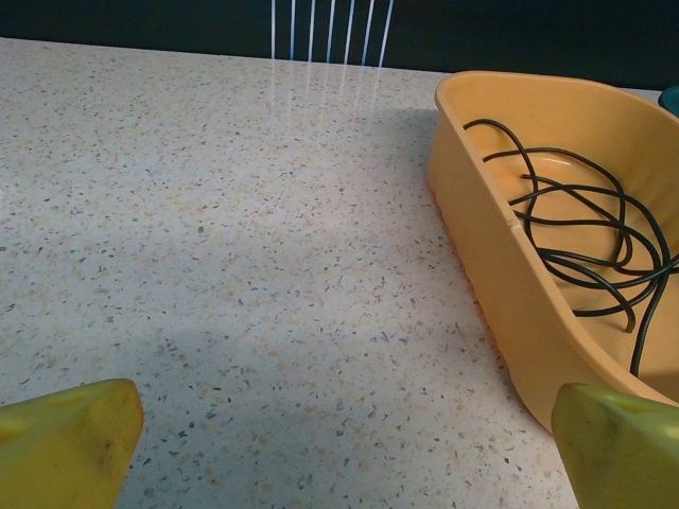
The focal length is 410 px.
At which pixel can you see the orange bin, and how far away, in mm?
(499,276), 188 mm

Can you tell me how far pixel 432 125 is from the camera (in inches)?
13.90

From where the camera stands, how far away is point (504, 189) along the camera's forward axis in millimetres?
295

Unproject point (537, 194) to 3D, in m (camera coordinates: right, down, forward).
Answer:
(0.137, -0.041, 0.284)

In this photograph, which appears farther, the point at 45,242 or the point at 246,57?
the point at 246,57

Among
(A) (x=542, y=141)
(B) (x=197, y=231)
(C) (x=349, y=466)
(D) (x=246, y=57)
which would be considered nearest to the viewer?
(C) (x=349, y=466)

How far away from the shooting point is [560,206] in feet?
0.950

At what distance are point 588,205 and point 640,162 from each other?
4.2 cm

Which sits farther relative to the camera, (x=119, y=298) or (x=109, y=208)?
(x=109, y=208)

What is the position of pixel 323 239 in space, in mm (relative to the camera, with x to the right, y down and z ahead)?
(-10, -9, 245)

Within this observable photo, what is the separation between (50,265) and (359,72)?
32.1cm

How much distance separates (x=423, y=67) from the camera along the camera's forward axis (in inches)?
17.18

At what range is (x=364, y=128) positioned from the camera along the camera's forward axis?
337 millimetres

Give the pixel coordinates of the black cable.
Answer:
(579, 223)

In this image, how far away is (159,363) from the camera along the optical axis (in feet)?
0.590

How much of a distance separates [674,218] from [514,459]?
197 mm

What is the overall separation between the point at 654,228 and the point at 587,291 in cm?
7.6

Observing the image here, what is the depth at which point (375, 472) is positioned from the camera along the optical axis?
0.525ft

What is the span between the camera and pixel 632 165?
0.940 feet
